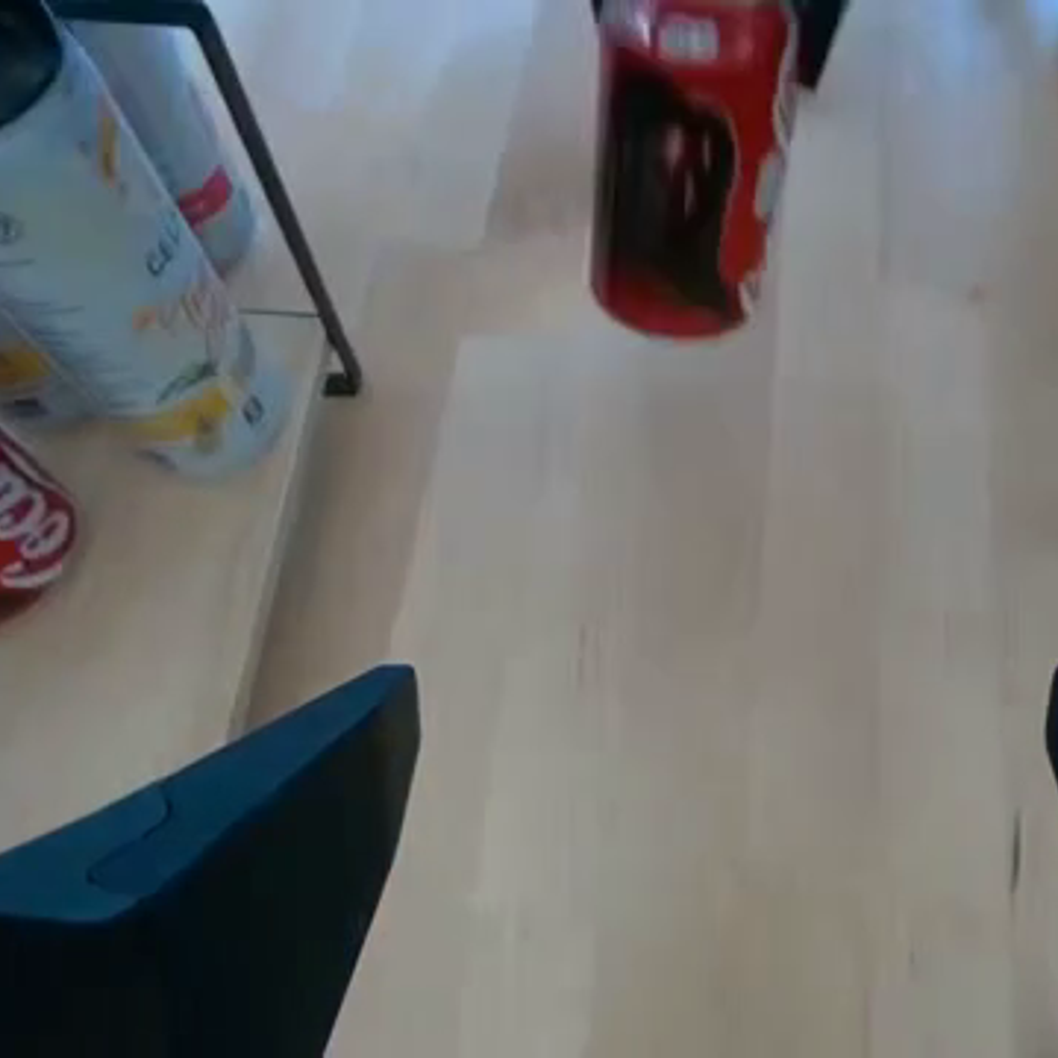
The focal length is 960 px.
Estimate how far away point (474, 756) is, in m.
0.351
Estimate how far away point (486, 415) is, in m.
0.410
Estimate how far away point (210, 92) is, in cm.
48.4
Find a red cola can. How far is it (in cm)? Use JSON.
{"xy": [695, 54], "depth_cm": 27.3}
